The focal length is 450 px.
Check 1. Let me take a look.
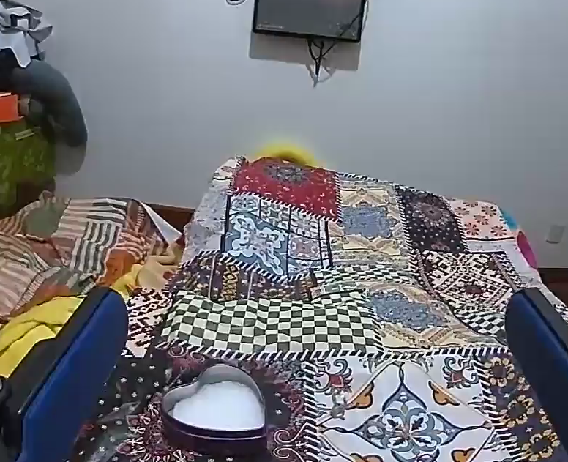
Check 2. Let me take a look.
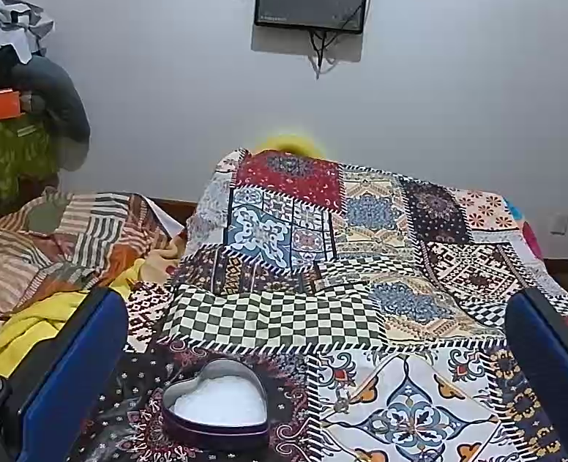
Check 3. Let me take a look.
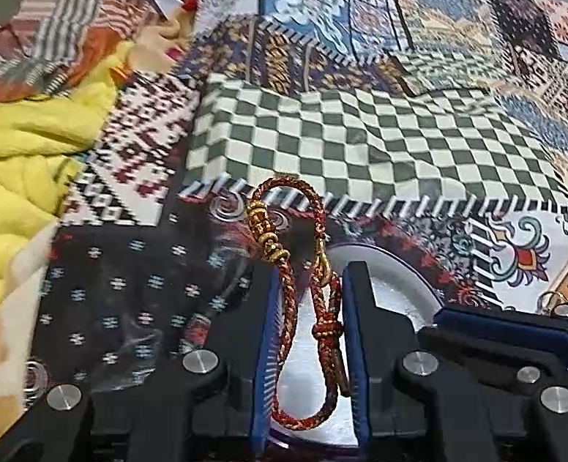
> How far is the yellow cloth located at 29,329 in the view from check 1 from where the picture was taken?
1.8 ft or so.
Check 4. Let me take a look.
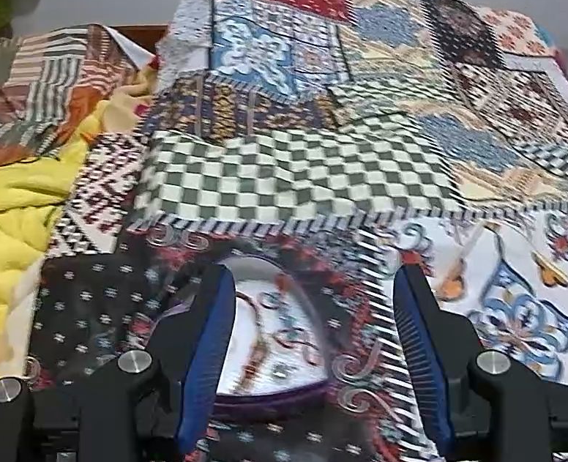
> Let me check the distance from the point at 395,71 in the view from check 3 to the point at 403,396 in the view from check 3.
Approximately 1.5 ft.
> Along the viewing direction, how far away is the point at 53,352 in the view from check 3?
Around 0.7 ft.
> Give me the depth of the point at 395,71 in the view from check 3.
It's roughly 1.6 ft from the lens.
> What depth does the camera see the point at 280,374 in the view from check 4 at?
The camera is 0.8 ft from the point at 280,374 in the view from check 4.
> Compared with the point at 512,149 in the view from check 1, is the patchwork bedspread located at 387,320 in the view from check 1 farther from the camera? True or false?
false
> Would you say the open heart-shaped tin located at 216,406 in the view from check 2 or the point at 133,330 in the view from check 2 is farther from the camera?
It would be the point at 133,330 in the view from check 2.
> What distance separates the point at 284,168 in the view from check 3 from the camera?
About 0.9 ft.
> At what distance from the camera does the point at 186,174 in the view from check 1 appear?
The depth is 6.0 ft.
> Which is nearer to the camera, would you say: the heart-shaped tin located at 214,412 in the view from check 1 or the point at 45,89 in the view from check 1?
Looks like the heart-shaped tin located at 214,412 in the view from check 1.
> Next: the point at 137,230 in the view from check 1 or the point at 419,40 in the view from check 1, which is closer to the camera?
Pretty sure it's the point at 137,230 in the view from check 1.
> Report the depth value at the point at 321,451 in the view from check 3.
0.5 ft, roughly.
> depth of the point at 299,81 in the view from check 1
That's 5.4 ft.
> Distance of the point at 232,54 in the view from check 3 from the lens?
It's roughly 1.4 ft from the lens.
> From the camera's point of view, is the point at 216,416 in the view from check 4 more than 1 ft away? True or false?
false
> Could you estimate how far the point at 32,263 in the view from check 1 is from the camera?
It's about 3.0 ft away.
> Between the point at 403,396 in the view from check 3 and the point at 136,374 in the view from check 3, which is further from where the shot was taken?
The point at 136,374 in the view from check 3 is farther.
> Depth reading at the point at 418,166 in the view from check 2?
The camera is 5.7 ft from the point at 418,166 in the view from check 2.
